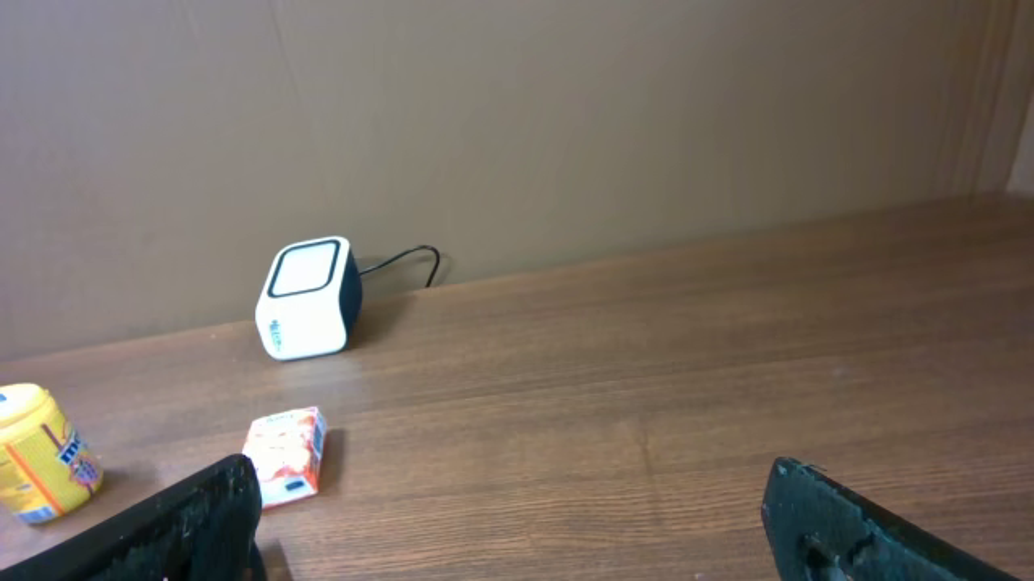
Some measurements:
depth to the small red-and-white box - 14.9 in.
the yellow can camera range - 14.9 in.
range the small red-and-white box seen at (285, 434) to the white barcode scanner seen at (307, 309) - 6.7 in.
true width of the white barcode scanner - 4.2 in.
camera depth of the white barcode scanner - 20.5 in.
